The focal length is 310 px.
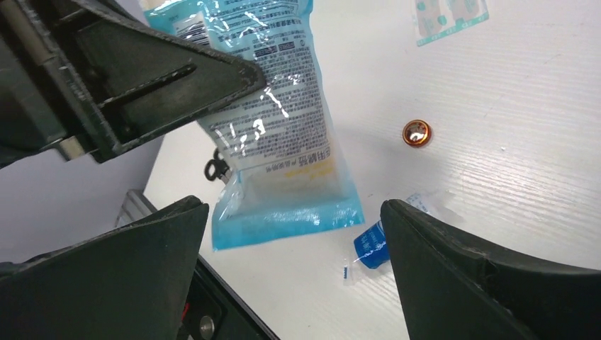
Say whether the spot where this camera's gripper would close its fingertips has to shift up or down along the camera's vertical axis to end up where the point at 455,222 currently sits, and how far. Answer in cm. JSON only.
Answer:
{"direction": "down", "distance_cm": 2.8}

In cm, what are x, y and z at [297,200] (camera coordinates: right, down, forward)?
(0.0, 1.8, 16.7)

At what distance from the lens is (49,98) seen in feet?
0.435

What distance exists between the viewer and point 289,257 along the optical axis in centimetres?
36.2

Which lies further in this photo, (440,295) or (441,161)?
(441,161)

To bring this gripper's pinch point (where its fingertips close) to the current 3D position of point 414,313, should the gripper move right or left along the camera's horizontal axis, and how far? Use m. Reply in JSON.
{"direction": "right", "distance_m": 0.045}

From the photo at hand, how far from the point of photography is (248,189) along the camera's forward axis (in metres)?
0.164

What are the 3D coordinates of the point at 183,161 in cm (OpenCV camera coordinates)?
(-20.6, -1.2, 54.8)

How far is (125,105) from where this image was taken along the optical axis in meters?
0.148

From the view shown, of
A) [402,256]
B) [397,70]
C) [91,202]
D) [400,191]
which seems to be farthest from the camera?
[91,202]

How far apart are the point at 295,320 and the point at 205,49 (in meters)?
0.302

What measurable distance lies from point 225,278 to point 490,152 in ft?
1.160

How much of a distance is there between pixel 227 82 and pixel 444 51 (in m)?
0.240

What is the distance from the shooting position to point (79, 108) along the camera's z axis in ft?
0.440

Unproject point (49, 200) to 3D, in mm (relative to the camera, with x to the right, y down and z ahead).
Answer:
(-456, 58, 554)

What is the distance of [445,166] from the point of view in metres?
0.275

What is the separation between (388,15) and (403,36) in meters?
0.037

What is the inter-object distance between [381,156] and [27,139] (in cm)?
27.5

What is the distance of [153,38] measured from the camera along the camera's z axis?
144 mm

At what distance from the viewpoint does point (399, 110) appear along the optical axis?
0.313m

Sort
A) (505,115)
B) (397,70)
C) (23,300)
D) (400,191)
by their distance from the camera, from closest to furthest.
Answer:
(23,300)
(505,115)
(400,191)
(397,70)

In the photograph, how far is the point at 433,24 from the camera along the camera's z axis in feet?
1.009

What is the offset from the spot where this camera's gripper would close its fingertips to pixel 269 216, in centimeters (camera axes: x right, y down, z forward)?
(-1.3, 0.8, 1.8)

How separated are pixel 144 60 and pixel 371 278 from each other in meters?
0.263

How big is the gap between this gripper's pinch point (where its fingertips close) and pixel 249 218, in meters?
0.031

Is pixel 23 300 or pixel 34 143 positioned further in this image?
pixel 34 143

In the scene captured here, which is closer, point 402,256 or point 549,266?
point 549,266
